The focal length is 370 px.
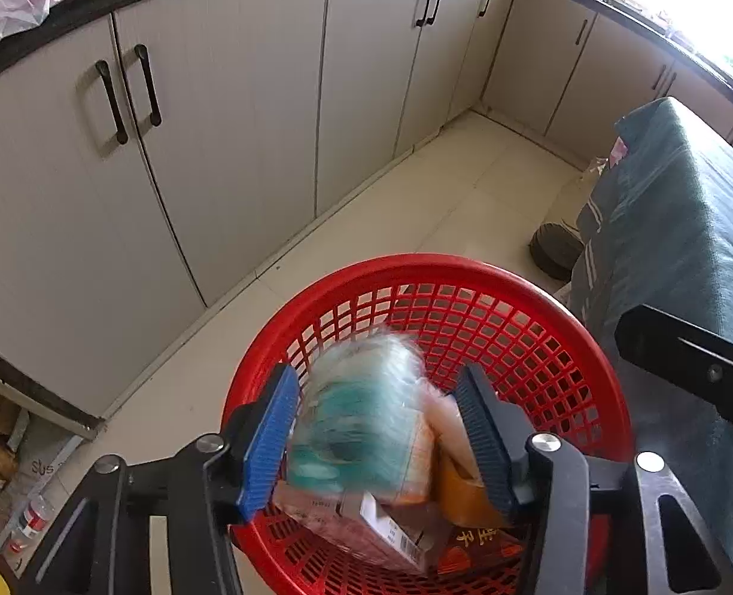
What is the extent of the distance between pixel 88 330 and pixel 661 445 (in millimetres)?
744

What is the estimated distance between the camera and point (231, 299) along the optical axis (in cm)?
88.9

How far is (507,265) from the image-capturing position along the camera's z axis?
1.07 m

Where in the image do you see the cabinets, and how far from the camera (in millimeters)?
[236, 104], 520 millimeters

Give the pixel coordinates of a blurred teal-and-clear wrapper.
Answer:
(356,421)

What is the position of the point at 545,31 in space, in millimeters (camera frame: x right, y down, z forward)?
(732, -1085, 1083)

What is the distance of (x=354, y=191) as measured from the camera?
3.606 ft

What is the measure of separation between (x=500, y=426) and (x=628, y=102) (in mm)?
1642

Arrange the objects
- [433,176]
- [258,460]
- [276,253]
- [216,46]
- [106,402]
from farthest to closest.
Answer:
[433,176]
[276,253]
[106,402]
[216,46]
[258,460]

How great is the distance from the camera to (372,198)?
1149mm

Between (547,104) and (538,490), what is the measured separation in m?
1.73

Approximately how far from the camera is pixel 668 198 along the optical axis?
254mm

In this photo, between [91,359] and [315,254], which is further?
[315,254]

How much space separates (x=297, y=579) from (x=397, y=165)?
1288mm

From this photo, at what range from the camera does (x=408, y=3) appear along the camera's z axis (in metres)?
0.67

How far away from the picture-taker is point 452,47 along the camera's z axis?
38.29 inches

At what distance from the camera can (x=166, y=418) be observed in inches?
28.10

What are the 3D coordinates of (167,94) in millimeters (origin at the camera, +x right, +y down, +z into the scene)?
(-281, -277, 399)

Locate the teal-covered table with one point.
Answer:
(727, 262)

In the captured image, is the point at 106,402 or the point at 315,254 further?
the point at 315,254
